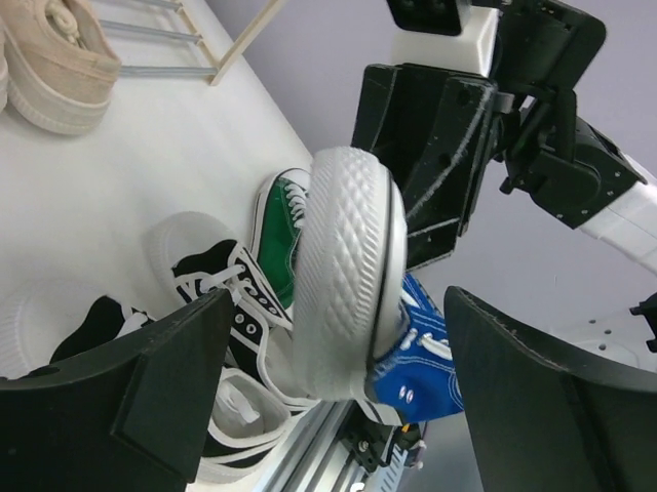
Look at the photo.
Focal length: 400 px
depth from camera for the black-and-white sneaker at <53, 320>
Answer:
That's 29.2 centimeters.
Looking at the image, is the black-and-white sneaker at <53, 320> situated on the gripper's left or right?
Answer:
The black-and-white sneaker at <53, 320>? left.
